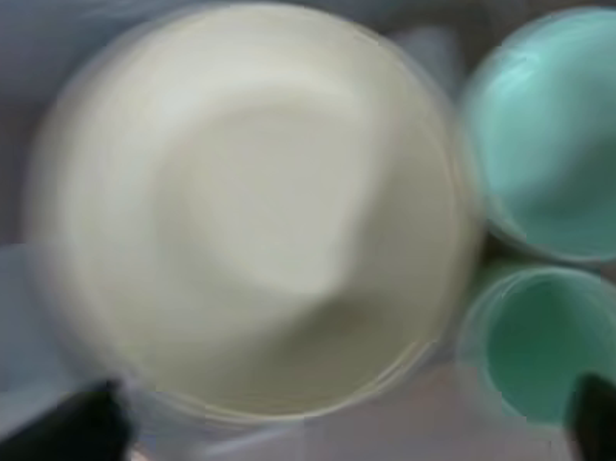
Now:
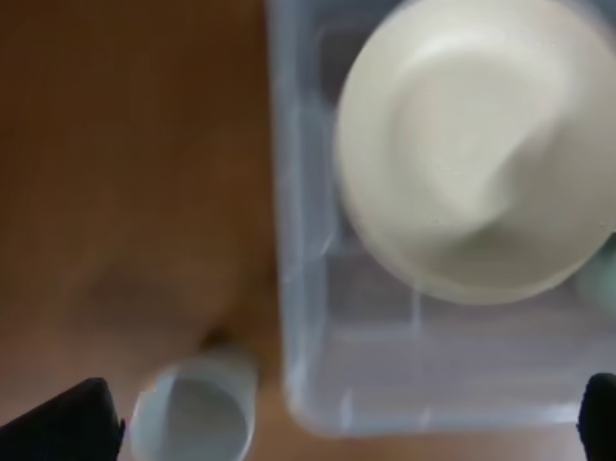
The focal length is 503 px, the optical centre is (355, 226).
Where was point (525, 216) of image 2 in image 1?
[379, 281]
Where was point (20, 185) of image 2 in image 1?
out of view
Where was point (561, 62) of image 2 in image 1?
[358, 88]
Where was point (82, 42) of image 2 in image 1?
out of view
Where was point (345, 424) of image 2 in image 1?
out of view
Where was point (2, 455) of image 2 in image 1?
on the gripper
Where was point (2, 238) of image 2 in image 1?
out of view
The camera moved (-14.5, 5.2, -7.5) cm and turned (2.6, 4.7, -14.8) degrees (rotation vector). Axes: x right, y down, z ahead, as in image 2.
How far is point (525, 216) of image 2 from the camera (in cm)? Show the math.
Match in image 1: (379, 281)
Lens distortion: small
With the camera's turn undone = (379, 281) rotated by (-2.6, -4.7, 14.8) degrees = (320, 303)
Shift in x = 320 - 525 = -205 px
Pixels from centre = 320 - 355 = -35 px
Depth = (focal length · move right - pixels from centre · move ahead) / shift = (503 · (-14.5) - (-35) · (-7.5)) / (-205) = (-7293.5 - 262.5) / (-205) = -7556 / (-205) = 36.9 cm
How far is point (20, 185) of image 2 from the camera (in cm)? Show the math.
Match in image 1: out of view, so can't triangulate
Estimated depth ≈ 38.3 cm
